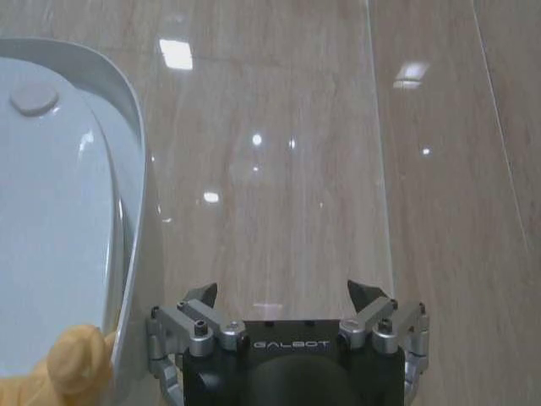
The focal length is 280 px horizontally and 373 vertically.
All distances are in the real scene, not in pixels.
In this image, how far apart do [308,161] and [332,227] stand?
0.102 metres

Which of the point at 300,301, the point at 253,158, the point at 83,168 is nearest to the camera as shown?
the point at 83,168

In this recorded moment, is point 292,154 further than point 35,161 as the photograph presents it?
Yes

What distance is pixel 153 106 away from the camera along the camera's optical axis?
0.516m

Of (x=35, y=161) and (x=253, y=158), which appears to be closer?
(x=35, y=161)

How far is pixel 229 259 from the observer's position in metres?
0.429

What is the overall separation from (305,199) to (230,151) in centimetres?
14.8

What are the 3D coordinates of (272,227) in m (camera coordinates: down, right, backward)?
(0.024, -0.004, -0.450)

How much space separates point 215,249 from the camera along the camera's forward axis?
0.433 meters

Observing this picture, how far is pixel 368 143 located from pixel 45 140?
0.473m

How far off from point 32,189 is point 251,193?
32.0 cm

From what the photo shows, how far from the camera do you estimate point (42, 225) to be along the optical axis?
16.0 centimetres

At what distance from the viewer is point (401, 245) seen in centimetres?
51.4

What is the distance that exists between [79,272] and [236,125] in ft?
1.265

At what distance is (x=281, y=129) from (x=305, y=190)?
0.340ft

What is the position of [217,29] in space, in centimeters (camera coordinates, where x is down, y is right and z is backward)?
(-28.5, -12.2, -58.6)

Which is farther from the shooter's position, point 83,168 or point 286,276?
point 286,276

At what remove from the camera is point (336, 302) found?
1.368ft

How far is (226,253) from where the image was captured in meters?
0.432

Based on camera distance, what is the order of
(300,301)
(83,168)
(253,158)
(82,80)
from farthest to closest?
(253,158) > (300,301) > (82,80) > (83,168)

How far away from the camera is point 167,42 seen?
569 millimetres

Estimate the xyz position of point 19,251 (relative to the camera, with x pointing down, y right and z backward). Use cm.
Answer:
(1.9, -14.8, -15.8)

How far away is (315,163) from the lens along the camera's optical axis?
49.4 centimetres
